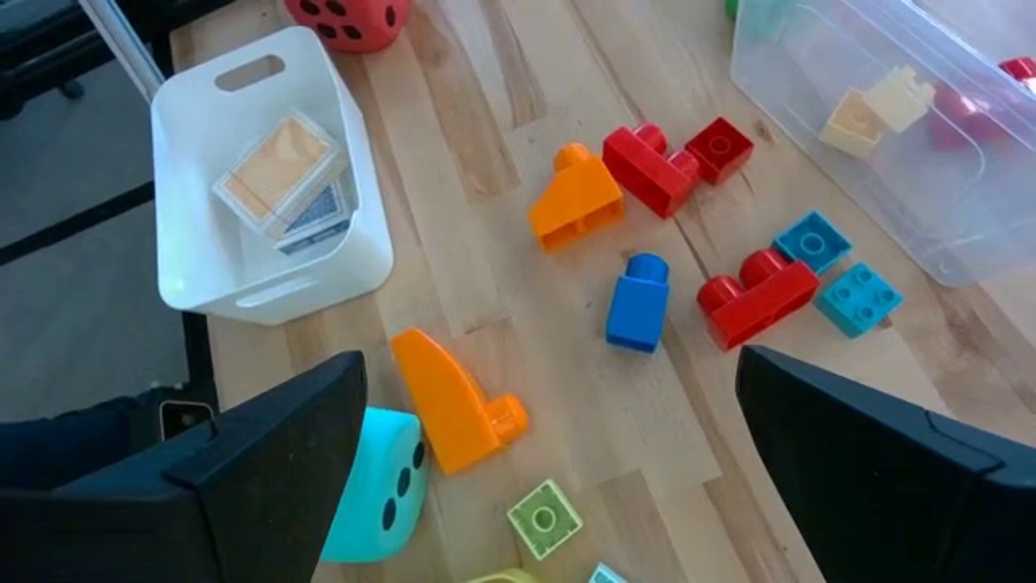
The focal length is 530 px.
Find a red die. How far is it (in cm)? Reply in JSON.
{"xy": [358, 25], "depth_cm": 43.0}
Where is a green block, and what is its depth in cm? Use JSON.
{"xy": [544, 517], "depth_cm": 30.7}
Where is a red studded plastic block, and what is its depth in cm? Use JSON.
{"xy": [721, 146], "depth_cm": 35.7}
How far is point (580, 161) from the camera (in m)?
0.361
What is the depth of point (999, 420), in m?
0.291
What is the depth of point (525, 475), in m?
0.335
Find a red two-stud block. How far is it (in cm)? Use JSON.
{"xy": [747, 308], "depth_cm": 30.8}
